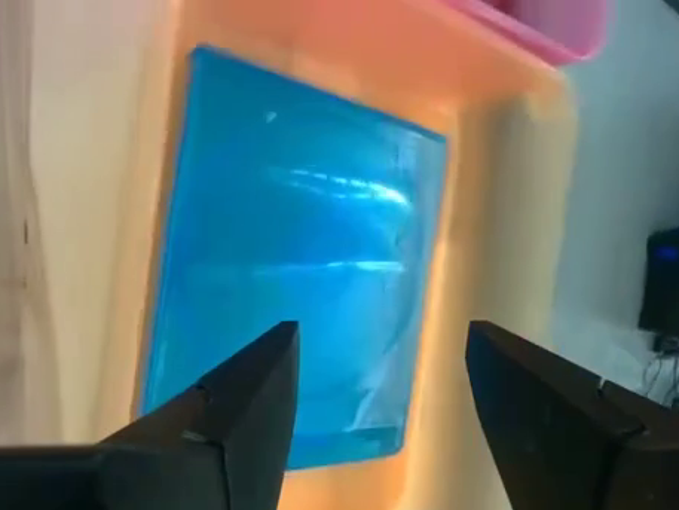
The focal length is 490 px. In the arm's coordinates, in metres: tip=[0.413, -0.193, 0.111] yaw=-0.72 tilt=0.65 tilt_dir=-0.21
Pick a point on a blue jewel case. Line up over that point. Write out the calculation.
Blue jewel case: at (293, 283)
Where the gripper would land: (224, 294)
Error right in the image ≈ 0.032 m
Error up in the image ≈ 0.003 m
Image right, in the arm's axes = (cos(yaw), sin(yaw)) = (cos(-0.72), sin(-0.72)) = (0.752, -0.659)
Image up, in the arm's axes = (-sin(yaw), cos(yaw)) = (0.659, 0.752)
Move = error right × image right + error up × image up = 0.032 × (0.752, -0.659) + 0.003 × (0.659, 0.752) = (0.026, -0.019) m
Target = tip + move = (0.413, -0.193) + (0.026, -0.019) = (0.439, -0.212) m
Length of the move = √(0.026² + (-0.019)²) = 0.032 m
Already lined up (within 0.02 m)? 0.032 ≥ 0.02, so no
